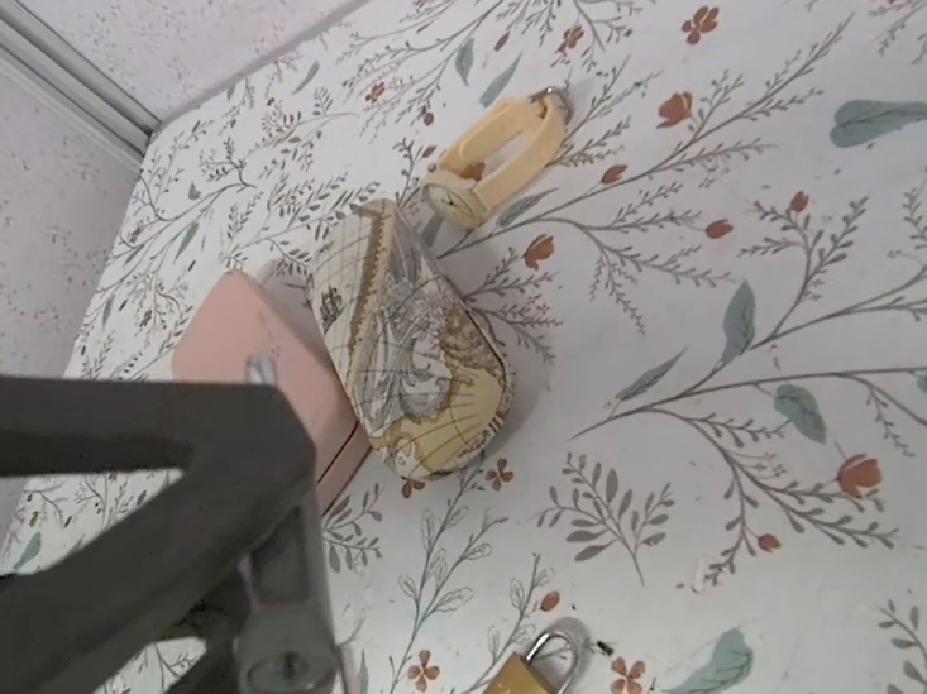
1. Would the patterned pouch go between two walls 0.1 m apart?
yes
2. What's the distance between the patterned pouch located at x=411, y=347 and the pink case located at x=243, y=325?
0.135 m
